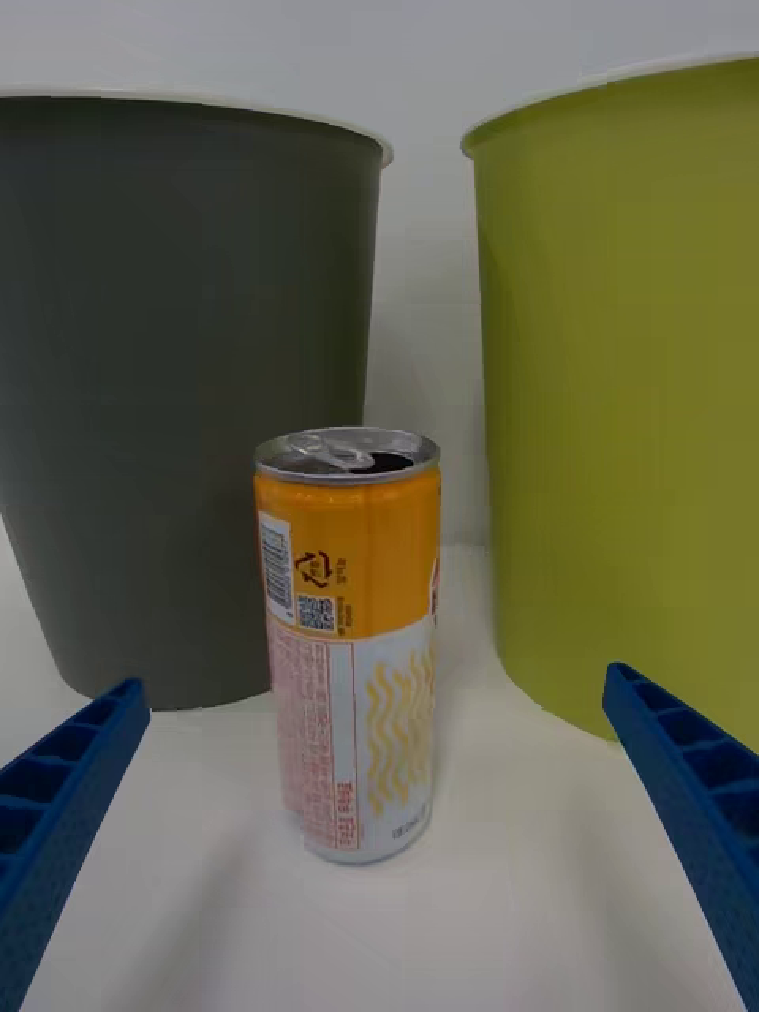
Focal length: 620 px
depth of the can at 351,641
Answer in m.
0.168 m
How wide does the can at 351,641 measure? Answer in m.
0.049 m
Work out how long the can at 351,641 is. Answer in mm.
141 mm
